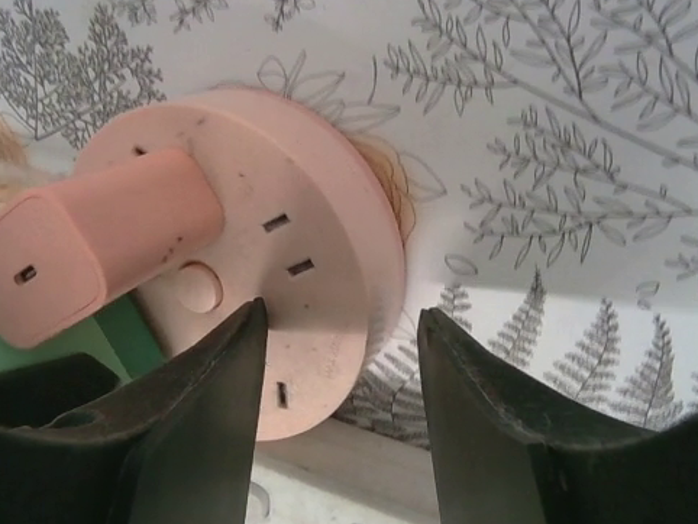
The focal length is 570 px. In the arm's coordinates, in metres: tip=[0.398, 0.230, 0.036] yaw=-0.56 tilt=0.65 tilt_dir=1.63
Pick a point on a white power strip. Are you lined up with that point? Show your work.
White power strip: pixel (341, 508)
Spot straight below the gripper: (342, 318)
Offset right in the picture ≈ 0.003 m
Offset up in the picture ≈ -0.057 m
Picture right, in the arm's axes = (cos(yaw), sin(yaw)) = (cos(-0.56), sin(-0.56)) = (0.847, -0.531)
Picture up, in the arm's axes = (-sin(yaw), cos(yaw)) = (0.531, 0.847)
Move = offset right × picture right + offset up × picture up = 0.003 × (0.847, -0.531) + (-0.057) × (0.531, 0.847) = (-0.028, -0.050) m
Target = tip + move = (0.398, 0.230) + (-0.028, -0.050) = (0.370, 0.180) m
Distance to move = √((-0.028)² + (-0.050)²) = 0.057 m
Lined up (within 0.02 m)? 0.057 ≥ 0.02, so no
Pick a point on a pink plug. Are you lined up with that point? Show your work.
Pink plug: pixel (77, 241)
Spot straight below the gripper: (342, 318)
Offset right in the picture ≈ -0.033 m
Offset up in the picture ≈ 0.032 m
Picture right, in the arm's axes = (cos(yaw), sin(yaw)) = (cos(-0.56), sin(-0.56)) = (0.847, -0.531)
Picture up, in the arm's axes = (-sin(yaw), cos(yaw)) = (0.531, 0.847)
Move = offset right × picture right + offset up × picture up = -0.033 × (0.847, -0.531) + 0.032 × (0.531, 0.847) = (-0.011, 0.045) m
Target = tip + move = (0.398, 0.230) + (-0.011, 0.045) = (0.387, 0.275) m
Distance to move = √((-0.011)² + 0.045²) = 0.046 m
Lined up (within 0.02 m)? 0.046 ≥ 0.02, so no
